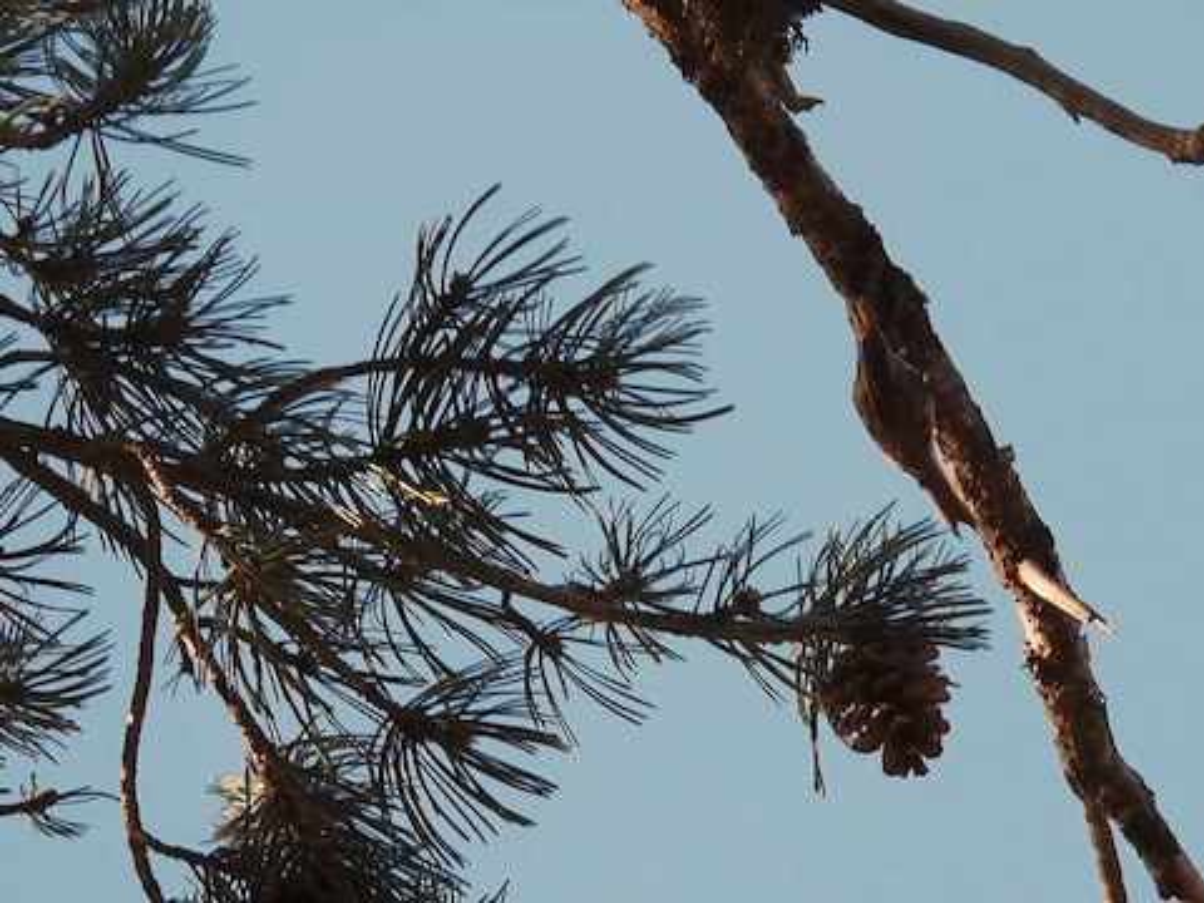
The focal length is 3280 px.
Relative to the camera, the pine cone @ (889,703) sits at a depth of 156 cm.
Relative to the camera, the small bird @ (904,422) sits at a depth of 152 cm.
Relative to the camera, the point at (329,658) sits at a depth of 152 cm.
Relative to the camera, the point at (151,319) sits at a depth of 160 cm.
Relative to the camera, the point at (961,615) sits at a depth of 156 cm.
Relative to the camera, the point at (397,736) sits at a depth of 155 cm.
